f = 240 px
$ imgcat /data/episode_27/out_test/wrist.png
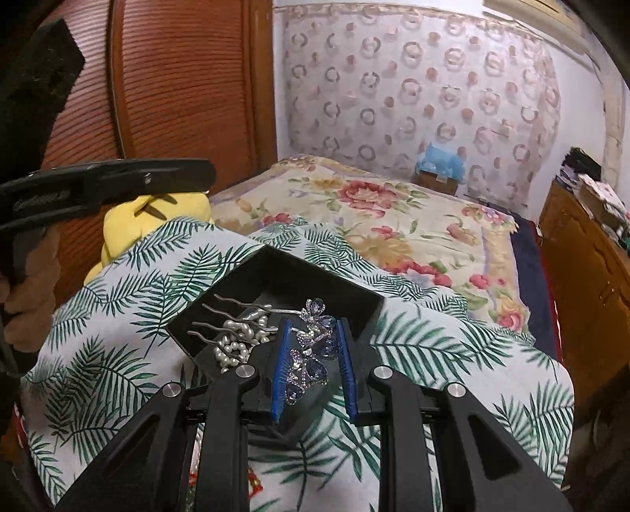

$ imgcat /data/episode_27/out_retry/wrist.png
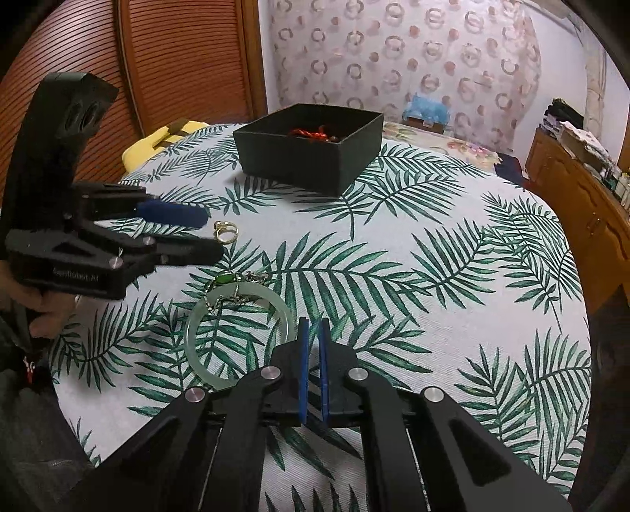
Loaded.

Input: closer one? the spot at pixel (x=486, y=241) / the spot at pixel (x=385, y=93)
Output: The spot at pixel (x=486, y=241)
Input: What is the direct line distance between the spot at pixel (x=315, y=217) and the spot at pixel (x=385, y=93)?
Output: Approximately 206 centimetres
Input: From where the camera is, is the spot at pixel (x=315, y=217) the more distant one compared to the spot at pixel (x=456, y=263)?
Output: Yes
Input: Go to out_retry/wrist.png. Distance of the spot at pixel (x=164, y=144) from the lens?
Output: Approximately 59 centimetres
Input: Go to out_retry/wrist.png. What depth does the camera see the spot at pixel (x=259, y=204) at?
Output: Approximately 23 centimetres
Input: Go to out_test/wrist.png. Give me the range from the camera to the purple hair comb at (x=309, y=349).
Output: Approximately 12 centimetres
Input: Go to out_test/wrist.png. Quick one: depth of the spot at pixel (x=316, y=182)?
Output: Approximately 115 centimetres
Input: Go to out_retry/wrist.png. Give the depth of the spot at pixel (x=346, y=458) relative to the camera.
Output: Approximately 9 centimetres
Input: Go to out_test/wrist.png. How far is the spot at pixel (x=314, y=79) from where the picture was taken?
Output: Approximately 161 centimetres
